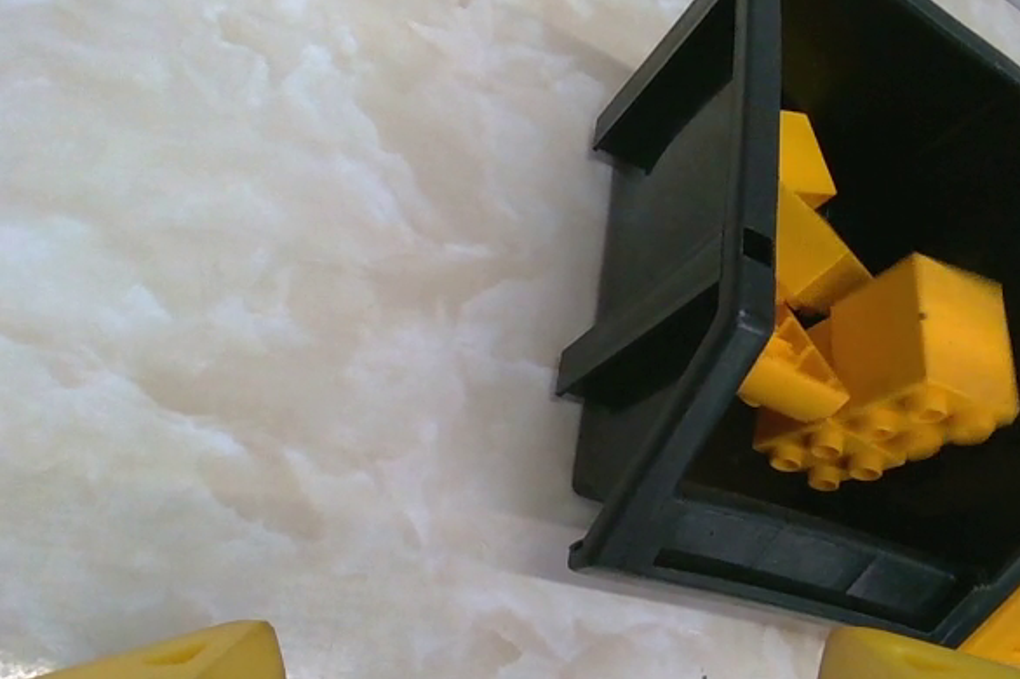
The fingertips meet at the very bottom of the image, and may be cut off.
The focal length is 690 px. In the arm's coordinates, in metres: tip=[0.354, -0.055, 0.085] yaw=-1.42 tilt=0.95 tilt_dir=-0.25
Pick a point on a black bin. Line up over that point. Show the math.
Black bin: pixel (926, 117)
Going straight down, the gripper lands at: (395, 670)
Error right in the image ~ 0.148 m
Error up in the image ~ 0.176 m
Image right, in the arm's axes = (cos(yaw), sin(yaw)) = (cos(-1.42), sin(-1.42)) = (0.150, -0.989)
Image up, in the arm's axes = (-sin(yaw), cos(yaw)) = (0.989, 0.150)
Move = error right * image right + error up * image up = 0.148 * (0.150, -0.989) + 0.176 * (0.989, 0.150) = (0.196, -0.120) m
Target = tip + move = (0.354, -0.055) + (0.196, -0.120) = (0.550, -0.175) m
Distance to move = sqrt(0.196**2 + (-0.120)**2) = 0.230 m
Lined up to begin with (within 0.02 m)? 0.230 >= 0.02, so no
